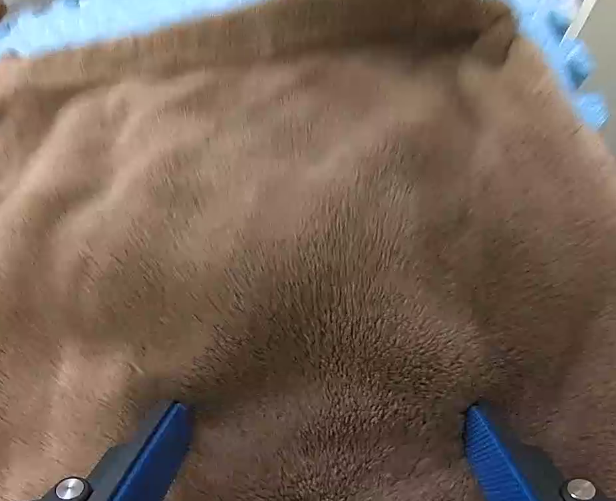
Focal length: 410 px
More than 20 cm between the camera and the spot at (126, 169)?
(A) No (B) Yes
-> A
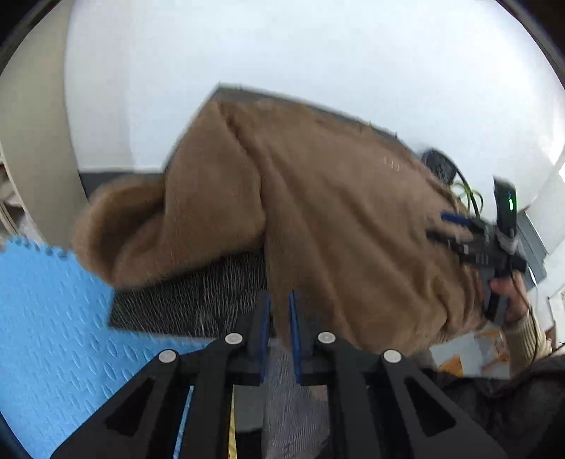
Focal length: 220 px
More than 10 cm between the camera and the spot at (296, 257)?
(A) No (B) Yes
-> B
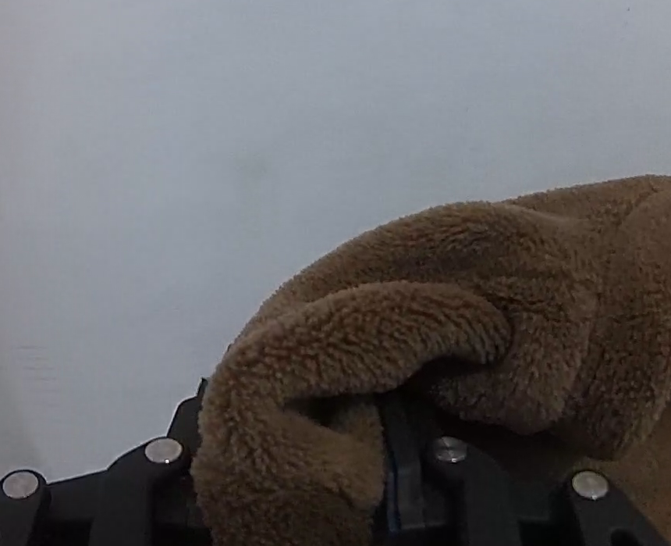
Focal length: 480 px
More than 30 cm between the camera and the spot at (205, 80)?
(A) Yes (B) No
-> A
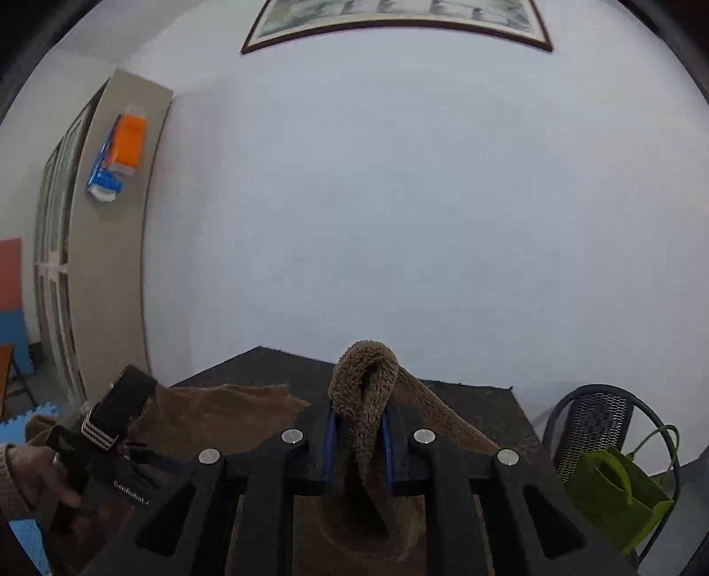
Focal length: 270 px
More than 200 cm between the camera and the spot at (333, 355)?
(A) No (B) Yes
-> A
